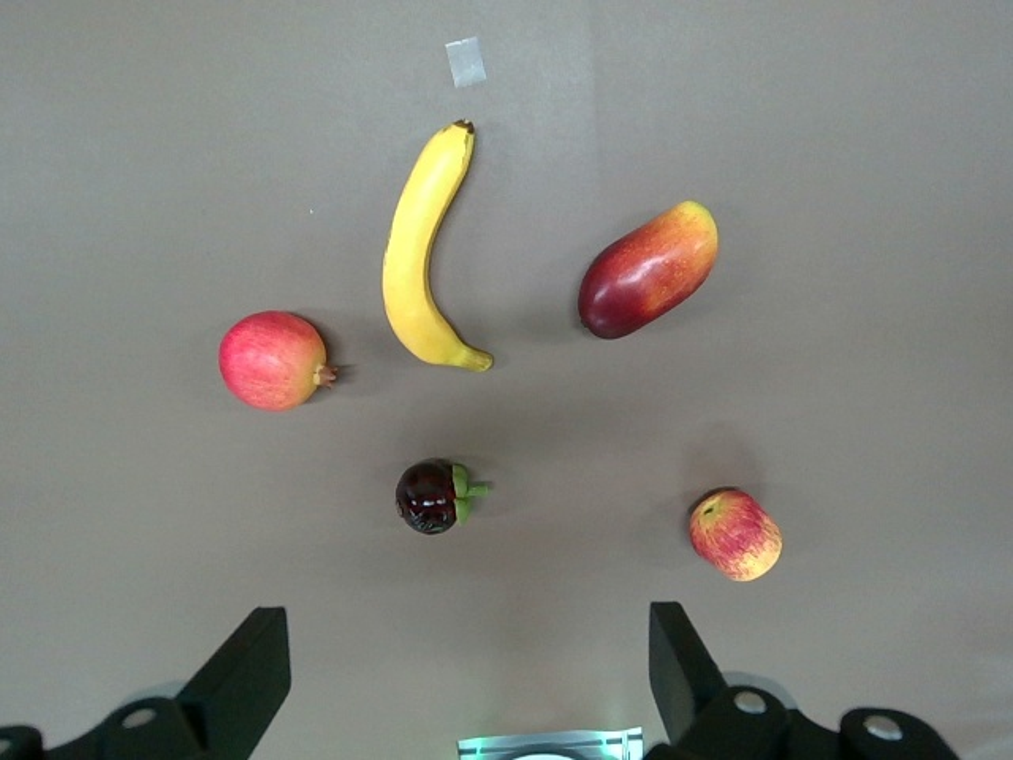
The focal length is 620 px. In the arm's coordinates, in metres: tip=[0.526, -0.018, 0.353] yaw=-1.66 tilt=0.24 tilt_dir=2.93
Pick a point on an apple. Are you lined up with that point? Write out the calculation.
Apple: at (735, 532)
Spot straight below the gripper: (510, 322)
Offset right in the image ≈ 0.180 m
Offset up in the image ≈ -0.164 m
Image right, in the arm's axes = (cos(yaw), sin(yaw)) = (cos(-1.66), sin(-1.66)) = (-0.089, -0.996)
Image up, in the arm's axes = (-sin(yaw), cos(yaw)) = (0.996, -0.089)
Move = offset right · image right + offset up · image up = 0.180 · (-0.089, -0.996) + (-0.164) · (0.996, -0.089) = (-0.179, -0.165) m
New position = tip + move = (0.526, -0.018) + (-0.179, -0.165) = (0.347, -0.183) m
Distance to move = √((-0.179)² + (-0.165)²) = 0.243 m
Lined up (within 0.02 m)? 0.243 ≥ 0.02, so no
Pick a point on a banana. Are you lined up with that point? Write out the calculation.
Banana: at (421, 252)
Spot straight below the gripper: (510, 322)
Offset right in the image ≈ -0.065 m
Offset up in the image ≈ 0.060 m
Image right, in the arm's axes = (cos(yaw), sin(yaw)) = (cos(-1.66), sin(-1.66)) = (-0.089, -0.996)
Image up, in the arm's axes = (-sin(yaw), cos(yaw)) = (0.996, -0.089)
Move = offset right · image right + offset up · image up = -0.065 · (-0.089, -0.996) + 0.060 · (0.996, -0.089) = (0.066, 0.059) m
New position = tip + move = (0.526, -0.018) + (0.066, 0.059) = (0.592, 0.041) m
Distance to move = √(0.066² + 0.059²) = 0.089 m
Lined up (within 0.02 m)? 0.089 ≥ 0.02, so no
